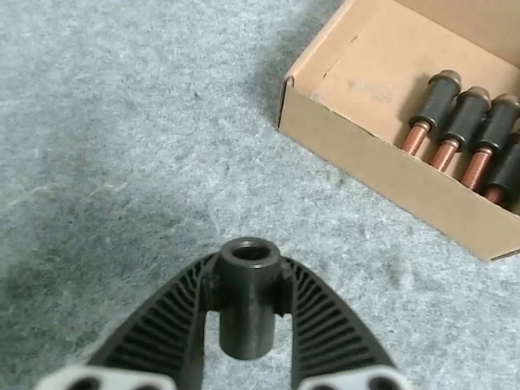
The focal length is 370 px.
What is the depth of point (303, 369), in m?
0.081
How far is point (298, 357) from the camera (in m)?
0.084
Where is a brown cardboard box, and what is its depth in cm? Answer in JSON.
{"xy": [354, 87], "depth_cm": 24.8}
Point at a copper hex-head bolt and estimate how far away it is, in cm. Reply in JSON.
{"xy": [443, 89], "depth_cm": 23.3}
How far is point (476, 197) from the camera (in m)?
0.173
